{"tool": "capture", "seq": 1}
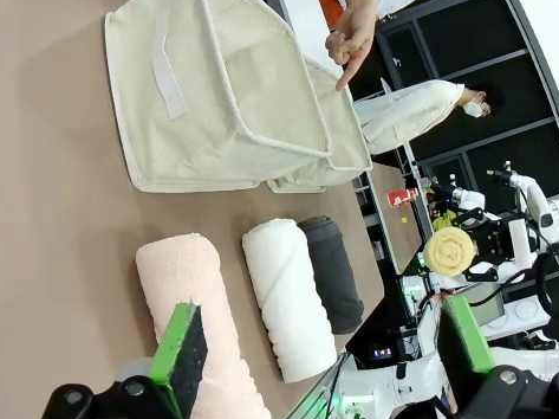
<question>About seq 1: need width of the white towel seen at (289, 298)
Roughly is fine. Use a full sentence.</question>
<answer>To fit around the white towel seen at (289, 298), the fingers should spread 8 cm.</answer>
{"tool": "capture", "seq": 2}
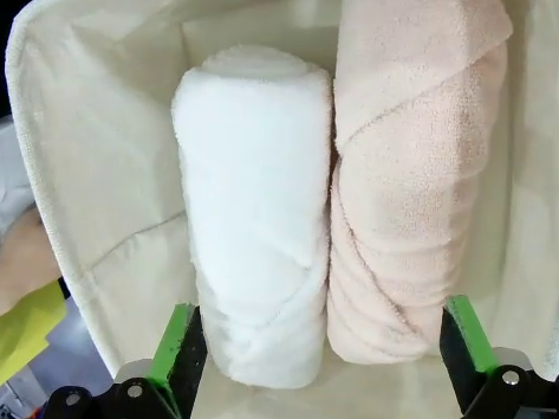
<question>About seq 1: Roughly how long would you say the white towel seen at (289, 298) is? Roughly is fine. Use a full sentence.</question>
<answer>The longest side of the white towel seen at (289, 298) is approximately 21 cm.</answer>
